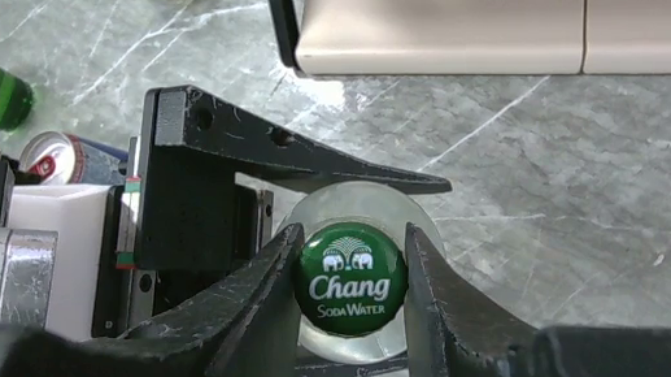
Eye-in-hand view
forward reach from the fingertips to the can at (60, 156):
0.15 m
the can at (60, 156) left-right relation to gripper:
Left
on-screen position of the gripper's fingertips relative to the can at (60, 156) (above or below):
Below
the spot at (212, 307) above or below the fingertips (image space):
Below
